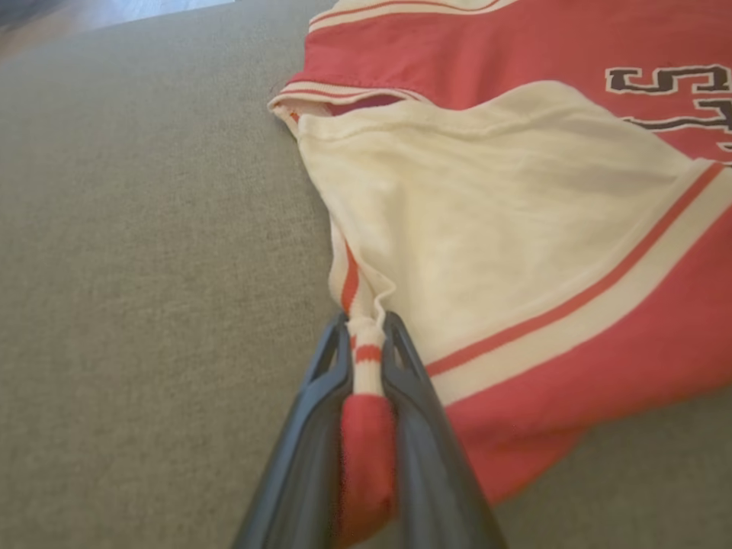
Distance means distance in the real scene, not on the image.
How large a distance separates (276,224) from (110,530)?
11.2 cm

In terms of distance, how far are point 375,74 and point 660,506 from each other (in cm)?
20.1

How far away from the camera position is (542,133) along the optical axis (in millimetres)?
144

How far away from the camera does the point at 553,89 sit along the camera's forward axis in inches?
5.96

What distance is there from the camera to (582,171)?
133mm

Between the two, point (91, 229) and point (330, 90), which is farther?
point (330, 90)

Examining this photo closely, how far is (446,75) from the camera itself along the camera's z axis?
182mm

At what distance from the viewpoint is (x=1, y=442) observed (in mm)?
108

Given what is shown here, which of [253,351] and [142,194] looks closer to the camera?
[253,351]

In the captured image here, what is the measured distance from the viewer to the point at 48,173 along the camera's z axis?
181 mm

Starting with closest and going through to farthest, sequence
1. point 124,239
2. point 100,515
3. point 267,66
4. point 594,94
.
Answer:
point 100,515
point 124,239
point 594,94
point 267,66

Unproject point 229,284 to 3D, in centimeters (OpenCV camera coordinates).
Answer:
(-5.0, 0.4, 13.6)

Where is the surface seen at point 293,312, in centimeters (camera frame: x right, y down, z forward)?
(-2.5, 1.3, 12.9)

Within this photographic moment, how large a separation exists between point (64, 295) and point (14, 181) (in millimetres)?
94

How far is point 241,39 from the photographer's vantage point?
0.26 metres

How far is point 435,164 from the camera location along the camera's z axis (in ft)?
0.47

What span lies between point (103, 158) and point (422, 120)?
0.16 metres

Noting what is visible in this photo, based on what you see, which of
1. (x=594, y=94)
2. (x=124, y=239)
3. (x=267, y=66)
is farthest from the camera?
(x=267, y=66)

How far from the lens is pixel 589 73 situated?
0.18m

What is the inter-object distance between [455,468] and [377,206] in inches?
3.39

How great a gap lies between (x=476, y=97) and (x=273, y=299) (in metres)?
0.12

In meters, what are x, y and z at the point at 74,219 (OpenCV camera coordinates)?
(-0.127, -0.024, 0.159)
